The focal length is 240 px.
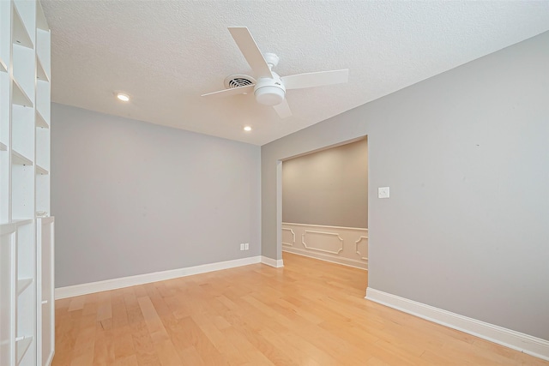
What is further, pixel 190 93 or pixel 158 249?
pixel 158 249

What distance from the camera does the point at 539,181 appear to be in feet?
5.78

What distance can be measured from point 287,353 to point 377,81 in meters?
2.62

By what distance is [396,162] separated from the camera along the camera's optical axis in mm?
2666

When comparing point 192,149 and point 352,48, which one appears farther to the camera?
point 192,149

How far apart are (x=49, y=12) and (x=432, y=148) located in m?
3.29

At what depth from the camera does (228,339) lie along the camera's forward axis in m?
2.01

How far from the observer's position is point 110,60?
2078mm

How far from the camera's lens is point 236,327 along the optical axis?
7.24 feet

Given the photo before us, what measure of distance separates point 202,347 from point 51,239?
1389mm

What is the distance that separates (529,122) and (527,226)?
0.81 meters

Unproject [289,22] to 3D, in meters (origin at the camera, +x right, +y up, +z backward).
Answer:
(0.10, 1.11, -1.63)

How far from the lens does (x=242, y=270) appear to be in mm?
4137

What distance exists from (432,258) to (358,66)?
1.98m

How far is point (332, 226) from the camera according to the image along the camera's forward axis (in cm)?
481

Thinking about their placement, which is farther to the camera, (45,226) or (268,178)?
(268,178)

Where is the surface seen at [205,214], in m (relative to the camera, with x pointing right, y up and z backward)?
(-1.21, -0.55, -4.11)

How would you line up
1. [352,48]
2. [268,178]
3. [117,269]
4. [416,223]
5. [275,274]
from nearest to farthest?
[352,48], [416,223], [117,269], [275,274], [268,178]

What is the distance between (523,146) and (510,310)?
4.27 ft

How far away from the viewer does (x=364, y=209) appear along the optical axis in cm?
427

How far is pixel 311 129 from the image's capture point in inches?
148

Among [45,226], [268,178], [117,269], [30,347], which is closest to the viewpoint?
[30,347]

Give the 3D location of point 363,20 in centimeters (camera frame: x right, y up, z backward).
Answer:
(61, 112, -161)
